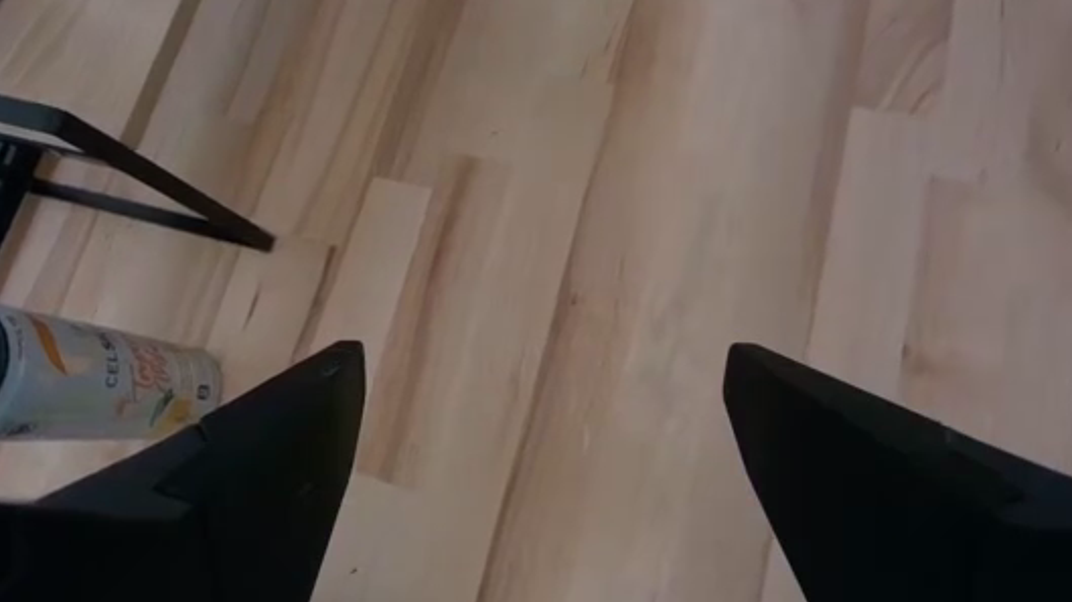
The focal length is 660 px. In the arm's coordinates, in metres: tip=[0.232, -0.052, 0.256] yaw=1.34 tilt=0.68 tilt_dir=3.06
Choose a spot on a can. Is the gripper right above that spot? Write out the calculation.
Can: pixel (7, 373)
Where the gripper would land: (571, 449)
Offset right in the picture ≈ -0.219 m
Offset up in the picture ≈ 0.023 m
Picture right, in the arm's axes = (cos(yaw), sin(yaw)) = (cos(1.34), sin(1.34)) = (0.229, 0.973)
Picture up, in the arm's axes = (-sin(yaw), cos(yaw)) = (-0.973, 0.229)
Move = offset right × picture right + offset up × picture up = -0.219 × (0.229, 0.973) + 0.023 × (-0.973, 0.229) = (-0.073, -0.208) m
Target = tip + move = (0.232, -0.052) + (-0.073, -0.208) = (0.159, -0.260) m
Length of the move = √((-0.073)² + (-0.208)²) = 0.220 m
Lined up (within 0.02 m)? 0.220 ≥ 0.02, so no
